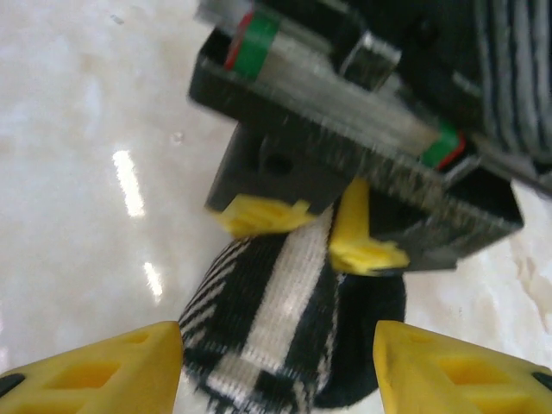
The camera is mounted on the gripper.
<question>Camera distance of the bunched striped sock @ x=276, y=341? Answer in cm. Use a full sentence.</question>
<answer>The distance between the lens and the bunched striped sock @ x=276, y=341 is 9.4 centimeters.</answer>
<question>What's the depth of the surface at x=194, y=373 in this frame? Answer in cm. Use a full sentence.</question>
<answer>In camera coordinates, the surface at x=194, y=373 has a depth of 9.4 centimeters.</answer>
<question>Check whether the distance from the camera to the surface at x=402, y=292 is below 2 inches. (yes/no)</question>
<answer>no</answer>
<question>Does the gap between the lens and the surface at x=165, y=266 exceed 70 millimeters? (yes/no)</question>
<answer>yes</answer>
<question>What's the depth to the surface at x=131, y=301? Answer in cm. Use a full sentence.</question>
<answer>Seen from the camera, the surface at x=131, y=301 lies at a depth of 13.1 centimeters.</answer>
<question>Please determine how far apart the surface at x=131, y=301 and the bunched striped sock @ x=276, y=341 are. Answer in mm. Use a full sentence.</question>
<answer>Taking depth into account, the surface at x=131, y=301 and the bunched striped sock @ x=276, y=341 are 67 millimeters apart.</answer>
